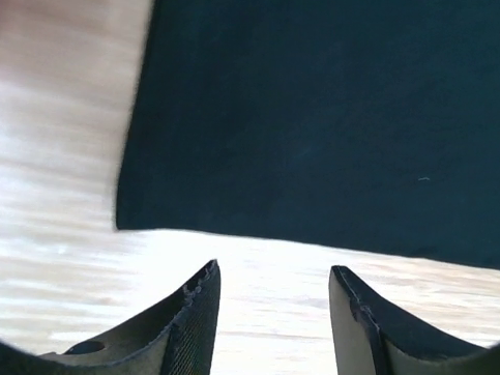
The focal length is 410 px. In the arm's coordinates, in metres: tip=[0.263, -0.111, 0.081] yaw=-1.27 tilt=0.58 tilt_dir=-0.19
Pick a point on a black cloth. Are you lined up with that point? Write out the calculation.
Black cloth: pixel (422, 116)
Spot straight below the gripper: (237, 209)
Offset right in the image ≈ 0.107 m
Offset up in the image ≈ 0.045 m
Image right, in the arm's axes = (cos(yaw), sin(yaw)) = (cos(-1.27), sin(-1.27)) = (0.296, -0.955)
Image up, in the arm's axes = (-sin(yaw), cos(yaw)) = (0.955, 0.296)
Move = offset right × image right + offset up × image up = 0.107 × (0.296, -0.955) + 0.045 × (0.955, 0.296) = (0.075, -0.089) m
Goal = tip + move = (0.263, -0.111) + (0.075, -0.089) = (0.338, -0.200) m
Length of the move = √(0.075² + (-0.089)²) = 0.116 m
Lined up (within 0.02 m)? 0.116 ≥ 0.02, so no
